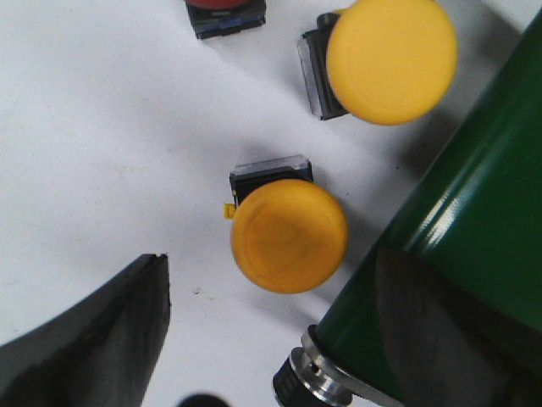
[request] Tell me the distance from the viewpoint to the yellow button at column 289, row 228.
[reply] 13 centimeters
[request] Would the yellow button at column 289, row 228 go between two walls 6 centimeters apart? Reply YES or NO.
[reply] YES
